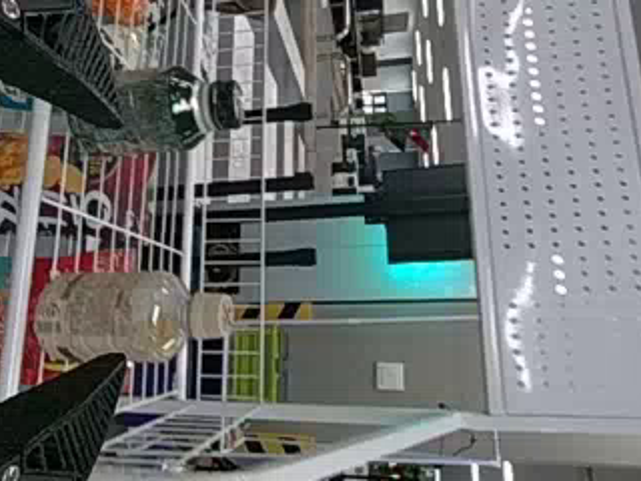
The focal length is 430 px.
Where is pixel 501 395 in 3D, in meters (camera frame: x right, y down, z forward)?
(0.184, 0.158, 0.450)

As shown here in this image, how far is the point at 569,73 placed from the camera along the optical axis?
0.508 m

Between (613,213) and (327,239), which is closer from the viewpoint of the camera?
(613,213)

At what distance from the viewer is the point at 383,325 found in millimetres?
1999

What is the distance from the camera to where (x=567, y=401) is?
443 mm

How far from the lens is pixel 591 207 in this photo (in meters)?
0.477

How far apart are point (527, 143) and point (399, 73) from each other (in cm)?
805.9

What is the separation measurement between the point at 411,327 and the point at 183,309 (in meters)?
1.793

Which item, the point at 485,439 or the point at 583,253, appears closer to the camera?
the point at 583,253

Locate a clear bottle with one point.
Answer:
(123,317)

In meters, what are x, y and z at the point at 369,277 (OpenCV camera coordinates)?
(0.230, 0.176, 2.085)

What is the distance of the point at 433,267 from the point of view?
2.052m

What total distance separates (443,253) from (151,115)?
1.250 metres

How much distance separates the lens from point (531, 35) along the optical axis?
1.713ft

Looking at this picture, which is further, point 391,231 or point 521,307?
point 391,231

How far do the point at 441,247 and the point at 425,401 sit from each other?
0.828 m

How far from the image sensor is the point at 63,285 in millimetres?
283

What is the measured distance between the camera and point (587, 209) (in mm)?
477

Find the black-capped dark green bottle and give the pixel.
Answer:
(161, 111)
